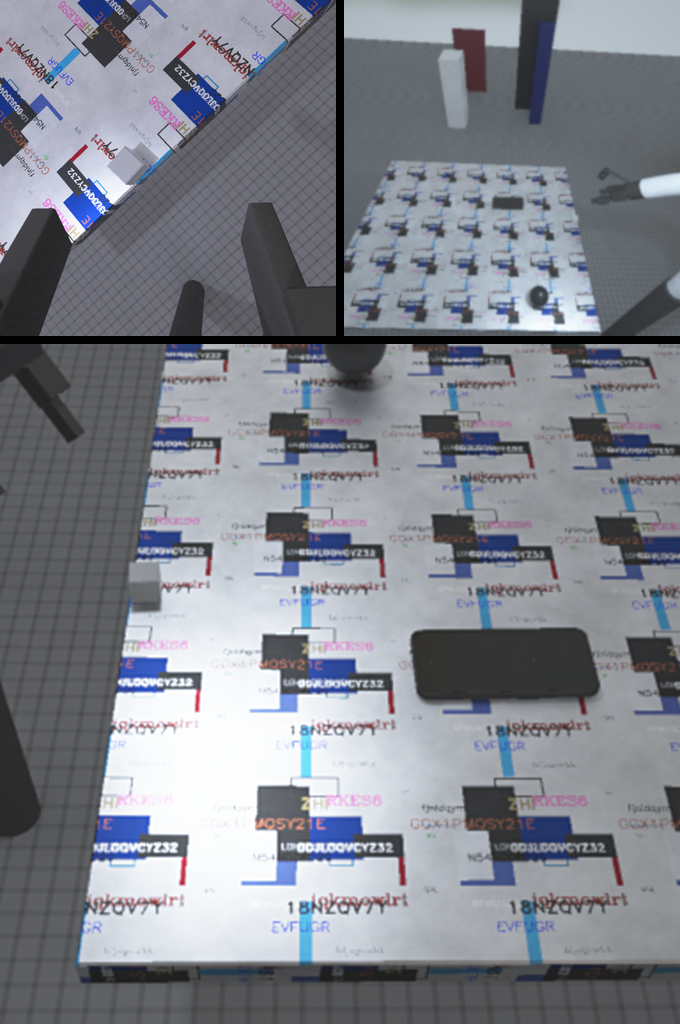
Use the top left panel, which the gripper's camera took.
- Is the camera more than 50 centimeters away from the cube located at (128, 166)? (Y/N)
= N
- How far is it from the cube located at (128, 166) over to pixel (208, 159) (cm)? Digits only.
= 83.0
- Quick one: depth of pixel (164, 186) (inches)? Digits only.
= 41.6
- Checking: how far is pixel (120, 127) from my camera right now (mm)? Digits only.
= 261
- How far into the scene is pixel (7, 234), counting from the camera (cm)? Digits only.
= 27.4
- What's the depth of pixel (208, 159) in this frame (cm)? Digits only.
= 103.3
